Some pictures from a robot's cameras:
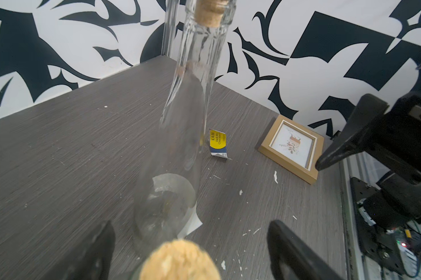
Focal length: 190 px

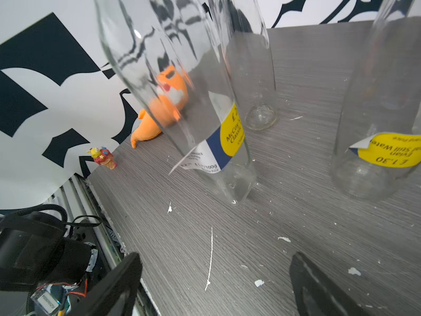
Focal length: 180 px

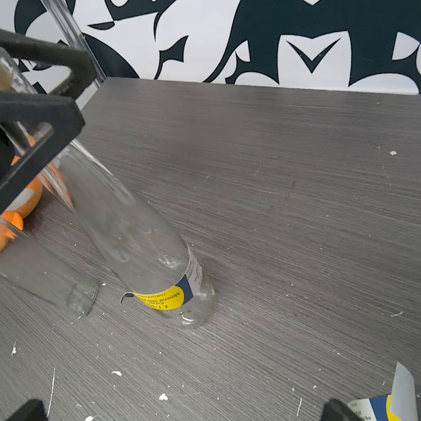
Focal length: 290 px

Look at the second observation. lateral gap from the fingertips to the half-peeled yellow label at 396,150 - 14.2 centimetres right
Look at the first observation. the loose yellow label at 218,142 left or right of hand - right
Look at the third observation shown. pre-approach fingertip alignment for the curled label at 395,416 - 17.1 centimetres right and 13.7 centimetres down
